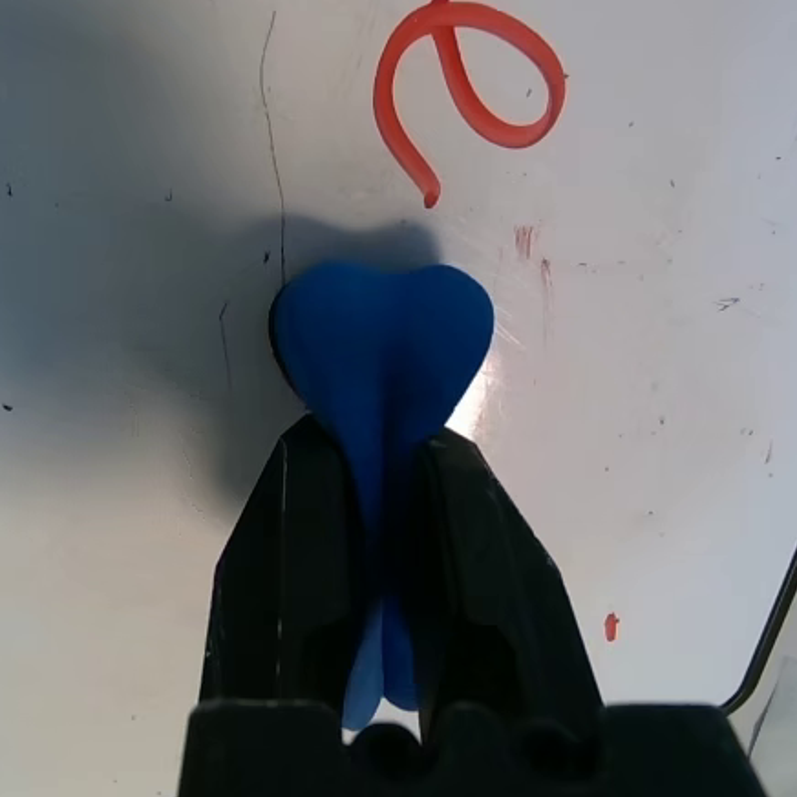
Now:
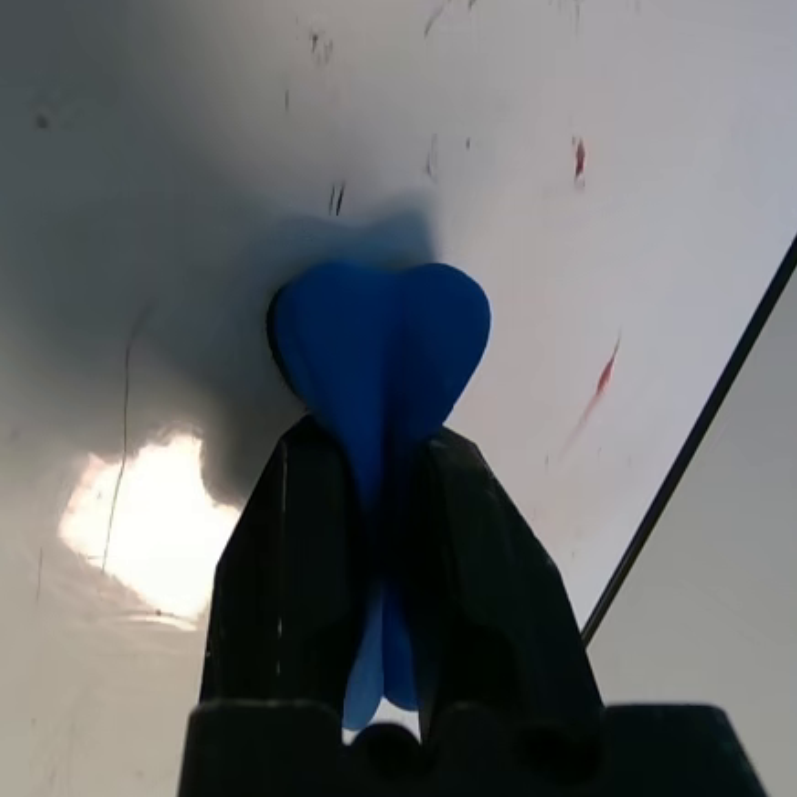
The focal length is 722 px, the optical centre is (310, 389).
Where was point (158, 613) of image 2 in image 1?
hidden
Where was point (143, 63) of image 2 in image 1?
out of view
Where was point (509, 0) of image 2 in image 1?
out of view
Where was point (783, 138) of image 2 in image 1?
out of view
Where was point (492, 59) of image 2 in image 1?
out of view
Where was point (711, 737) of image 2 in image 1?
on the gripper
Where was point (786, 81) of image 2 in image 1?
out of view
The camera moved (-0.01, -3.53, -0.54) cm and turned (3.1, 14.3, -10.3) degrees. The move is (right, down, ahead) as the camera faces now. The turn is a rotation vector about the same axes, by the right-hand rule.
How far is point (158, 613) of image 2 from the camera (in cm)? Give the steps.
Match in image 1: hidden, so can't triangulate
Depth ~ 13.8 cm
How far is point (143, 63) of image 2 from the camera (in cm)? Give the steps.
Match in image 1: out of view, so can't triangulate
Depth ~ 9.9 cm
